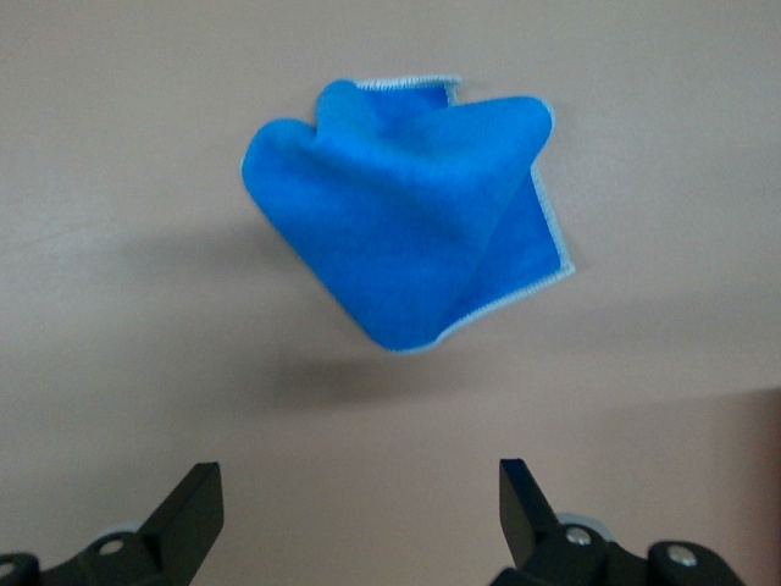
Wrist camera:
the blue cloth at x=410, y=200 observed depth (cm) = 23
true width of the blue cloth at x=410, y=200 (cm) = 16
